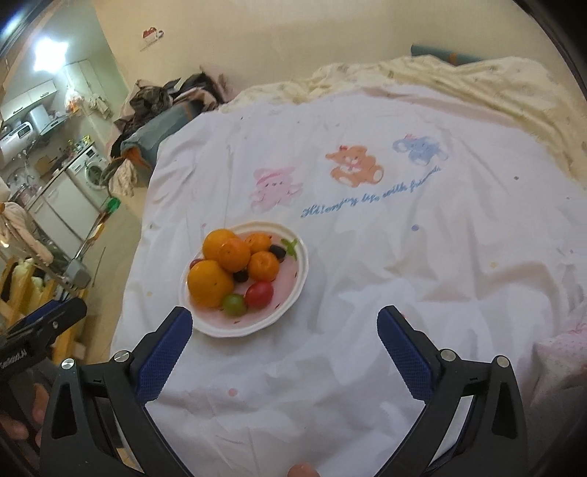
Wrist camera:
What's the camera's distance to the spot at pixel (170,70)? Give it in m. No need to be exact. 1.13 m
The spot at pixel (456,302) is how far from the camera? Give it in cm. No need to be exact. 20 cm
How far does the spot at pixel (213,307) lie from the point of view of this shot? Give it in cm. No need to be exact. 30 cm
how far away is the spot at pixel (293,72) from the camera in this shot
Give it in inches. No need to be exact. 51 in
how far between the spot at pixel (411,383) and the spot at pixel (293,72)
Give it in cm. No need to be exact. 180 cm
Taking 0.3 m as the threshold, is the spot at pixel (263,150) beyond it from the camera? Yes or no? yes
